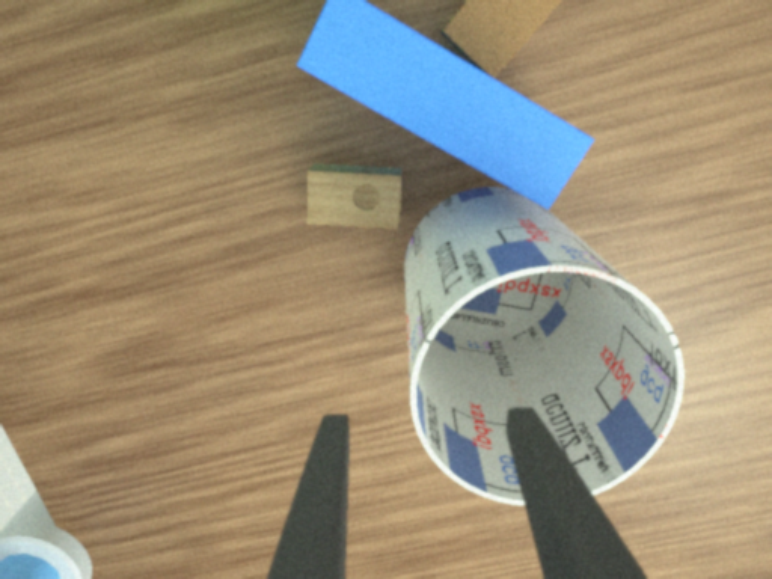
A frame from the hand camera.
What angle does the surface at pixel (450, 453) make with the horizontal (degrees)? Around 90 deg
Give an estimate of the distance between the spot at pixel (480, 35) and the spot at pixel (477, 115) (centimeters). Around 10 centimeters
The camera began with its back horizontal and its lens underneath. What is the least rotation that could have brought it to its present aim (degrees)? Around 20 deg
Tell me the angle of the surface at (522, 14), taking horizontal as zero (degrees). Around 0 deg
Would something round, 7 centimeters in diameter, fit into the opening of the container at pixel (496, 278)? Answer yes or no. Yes
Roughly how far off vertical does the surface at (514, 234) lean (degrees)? Around 0 deg
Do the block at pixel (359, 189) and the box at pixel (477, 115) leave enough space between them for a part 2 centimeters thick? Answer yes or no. Yes
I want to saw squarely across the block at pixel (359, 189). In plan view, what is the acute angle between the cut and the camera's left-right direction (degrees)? Around 89 deg
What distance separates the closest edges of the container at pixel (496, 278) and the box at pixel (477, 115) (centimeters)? Around 1 centimeter
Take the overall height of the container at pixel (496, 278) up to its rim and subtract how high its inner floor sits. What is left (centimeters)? Around 18 centimeters
